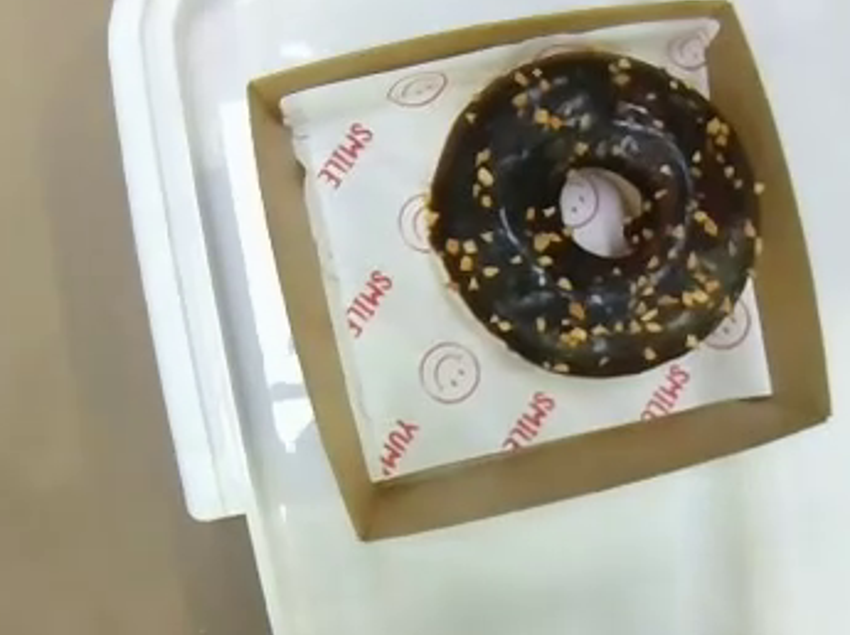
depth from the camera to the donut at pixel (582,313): 23 cm
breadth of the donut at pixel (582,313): 9 cm
